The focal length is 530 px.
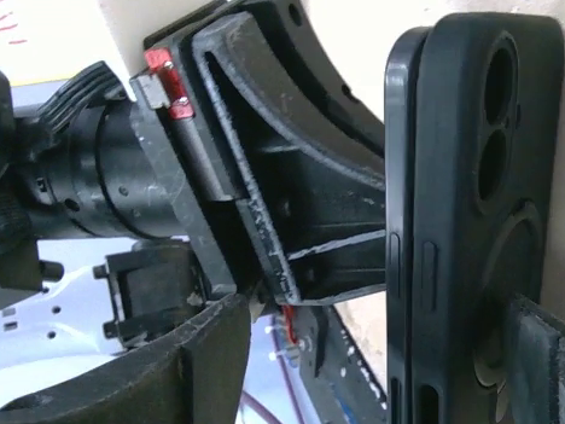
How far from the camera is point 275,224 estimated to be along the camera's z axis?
0.182m

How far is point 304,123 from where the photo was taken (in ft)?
0.530

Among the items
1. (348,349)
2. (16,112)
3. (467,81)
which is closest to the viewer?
(467,81)

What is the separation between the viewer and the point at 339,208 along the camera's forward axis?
18.1cm

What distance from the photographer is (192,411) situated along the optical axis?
0.105 m

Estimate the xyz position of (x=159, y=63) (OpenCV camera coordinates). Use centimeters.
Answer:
(-3.2, -4.0, 15.5)

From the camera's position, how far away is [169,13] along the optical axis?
177 mm

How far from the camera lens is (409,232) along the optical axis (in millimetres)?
124

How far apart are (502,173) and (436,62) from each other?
3.3 cm

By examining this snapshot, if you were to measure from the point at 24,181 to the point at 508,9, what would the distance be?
181mm

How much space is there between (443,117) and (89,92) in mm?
141

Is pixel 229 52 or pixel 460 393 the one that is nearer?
pixel 460 393

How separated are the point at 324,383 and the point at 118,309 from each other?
6.72 inches

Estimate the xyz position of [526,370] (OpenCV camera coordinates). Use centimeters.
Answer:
(5.7, 3.7, 11.2)

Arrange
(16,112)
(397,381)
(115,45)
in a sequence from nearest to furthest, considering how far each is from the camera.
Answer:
(397,381) < (115,45) < (16,112)

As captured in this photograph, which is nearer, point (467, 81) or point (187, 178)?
point (467, 81)

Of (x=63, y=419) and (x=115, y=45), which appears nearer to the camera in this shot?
(x=63, y=419)

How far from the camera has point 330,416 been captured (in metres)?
0.434

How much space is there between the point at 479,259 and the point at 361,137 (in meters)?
0.073

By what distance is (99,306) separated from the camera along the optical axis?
1.391ft

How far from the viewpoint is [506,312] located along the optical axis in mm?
132

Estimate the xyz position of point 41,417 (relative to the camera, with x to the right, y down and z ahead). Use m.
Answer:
(-0.029, 0.025, 0.067)

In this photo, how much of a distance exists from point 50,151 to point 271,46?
8.7 centimetres
